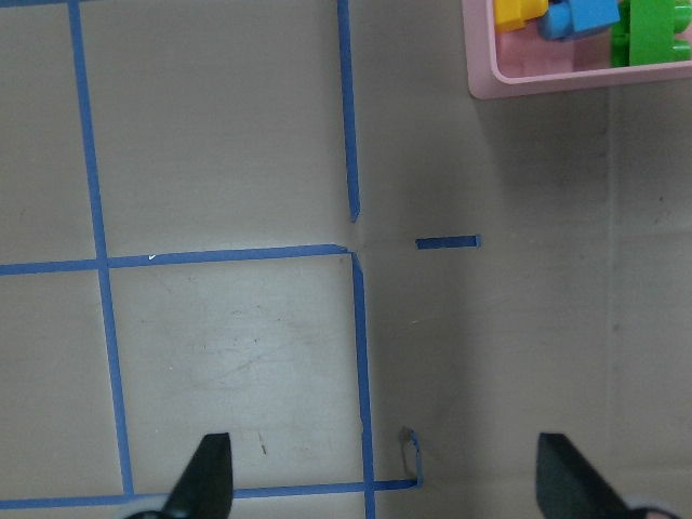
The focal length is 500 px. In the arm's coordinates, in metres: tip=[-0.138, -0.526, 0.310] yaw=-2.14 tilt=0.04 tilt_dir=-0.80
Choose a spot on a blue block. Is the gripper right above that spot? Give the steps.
Blue block: pixel (568, 18)
Going straight down, the gripper lands at: (361, 297)
Gap right in the picture ≈ 0.176 m
Gap up in the picture ≈ 0.237 m
Picture right, in the arm's axes = (cos(yaw), sin(yaw)) = (cos(-2.14), sin(-2.14)) = (-0.539, -0.842)
Picture up, in the arm's axes = (-sin(yaw), cos(yaw)) = (0.842, -0.539)
Move = gap right · picture right + gap up · picture up = 0.176 · (-0.539, -0.842) + 0.237 · (0.842, -0.539) = (0.105, -0.276) m
Goal = tip + move = (-0.138, -0.526) + (0.105, -0.276) = (-0.033, -0.802) m
Length of the move = √(0.105² + (-0.276)²) = 0.295 m
Lined up (within 0.02 m)? 0.295 ≥ 0.02, so no
